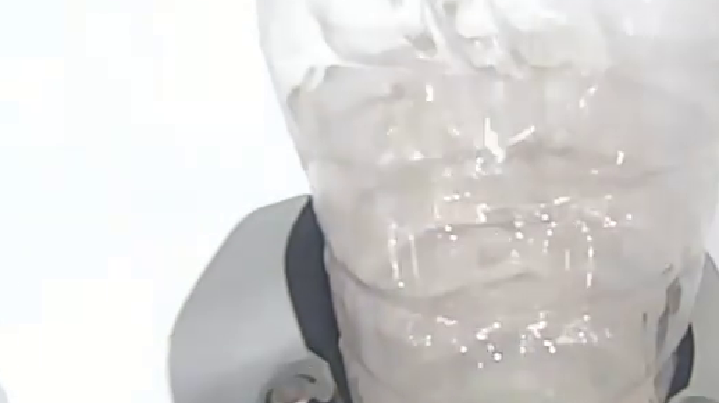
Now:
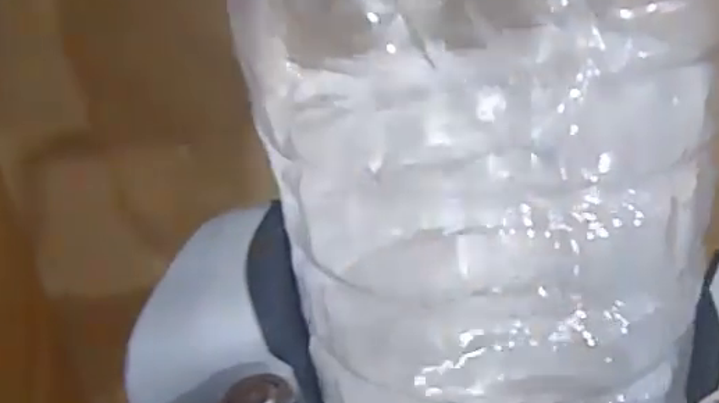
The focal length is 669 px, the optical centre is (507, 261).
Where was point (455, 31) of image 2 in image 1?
moved
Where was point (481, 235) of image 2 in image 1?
moved
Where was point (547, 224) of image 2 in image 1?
moved
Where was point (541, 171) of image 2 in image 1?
moved
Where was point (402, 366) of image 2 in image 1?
moved
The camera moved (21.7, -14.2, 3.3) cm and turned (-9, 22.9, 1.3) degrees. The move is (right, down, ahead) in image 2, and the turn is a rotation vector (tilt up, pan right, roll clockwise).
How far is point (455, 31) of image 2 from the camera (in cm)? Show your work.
In image 1: it moved, so can't triangulate
Estimated depth ≈ 7.4 cm
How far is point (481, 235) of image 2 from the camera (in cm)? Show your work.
In image 1: it moved, so can't triangulate
Estimated depth ≈ 8.4 cm
